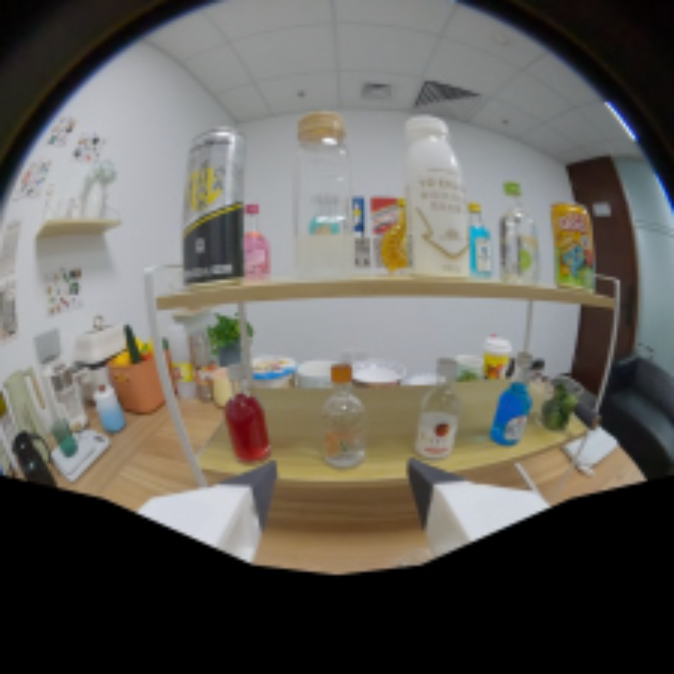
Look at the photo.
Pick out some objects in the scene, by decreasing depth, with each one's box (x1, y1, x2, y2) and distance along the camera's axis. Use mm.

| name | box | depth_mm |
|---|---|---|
| green potted plant | [208, 313, 253, 367] | 1357 |
| orange basket | [108, 358, 165, 415] | 540 |
| pink bottle | [244, 205, 271, 280] | 289 |
| clear glass bottle | [469, 202, 493, 280] | 268 |
| red liquid bottle | [223, 364, 271, 463] | 221 |
| blue bottle | [490, 352, 533, 445] | 217 |
| clear glass bottle | [415, 358, 460, 460] | 212 |
| clear glass bottle | [322, 364, 364, 469] | 211 |
| clear glass bottle | [499, 184, 539, 286] | 169 |
| clear glass bottle | [295, 111, 355, 280] | 168 |
| clear glass bottle | [406, 114, 469, 277] | 168 |
| black and silver can | [184, 126, 244, 283] | 160 |

